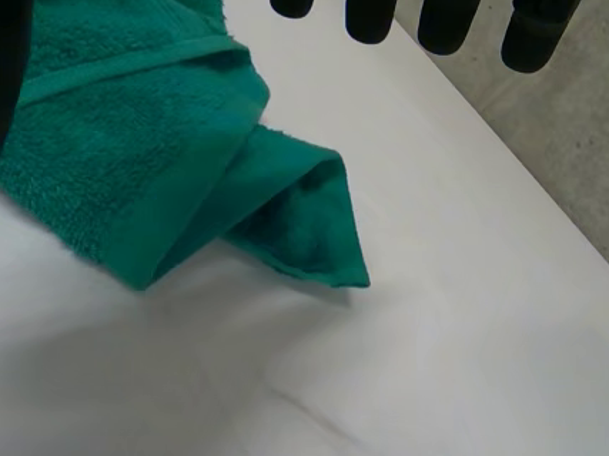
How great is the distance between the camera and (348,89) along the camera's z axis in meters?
0.458

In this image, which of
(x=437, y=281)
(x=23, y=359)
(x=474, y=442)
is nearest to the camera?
(x=23, y=359)

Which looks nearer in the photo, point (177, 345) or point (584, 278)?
point (177, 345)

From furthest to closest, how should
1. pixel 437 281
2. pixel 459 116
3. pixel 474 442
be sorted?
1. pixel 459 116
2. pixel 437 281
3. pixel 474 442

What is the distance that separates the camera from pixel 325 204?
265 millimetres

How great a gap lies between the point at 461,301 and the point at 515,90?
1.327ft

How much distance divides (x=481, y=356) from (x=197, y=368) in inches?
7.12

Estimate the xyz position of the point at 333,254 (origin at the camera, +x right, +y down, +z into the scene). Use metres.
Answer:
(0.013, 0.012, 0.265)

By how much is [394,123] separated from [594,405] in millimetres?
251

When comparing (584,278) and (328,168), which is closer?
(328,168)

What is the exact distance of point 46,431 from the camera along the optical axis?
14.9 cm

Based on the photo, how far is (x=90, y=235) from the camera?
0.630ft

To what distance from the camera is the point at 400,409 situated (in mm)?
244

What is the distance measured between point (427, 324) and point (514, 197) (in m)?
0.292

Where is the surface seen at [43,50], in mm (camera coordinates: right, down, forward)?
(-95, -65, 199)

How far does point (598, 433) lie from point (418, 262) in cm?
14.7

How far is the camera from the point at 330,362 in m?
0.237

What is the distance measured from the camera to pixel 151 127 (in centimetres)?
20.7

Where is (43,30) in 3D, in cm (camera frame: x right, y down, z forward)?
(-9.5, -7.2, 20.0)

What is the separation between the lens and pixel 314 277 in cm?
25.8

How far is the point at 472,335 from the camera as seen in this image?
323mm

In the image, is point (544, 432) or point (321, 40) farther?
point (321, 40)

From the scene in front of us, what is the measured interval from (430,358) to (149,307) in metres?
0.149
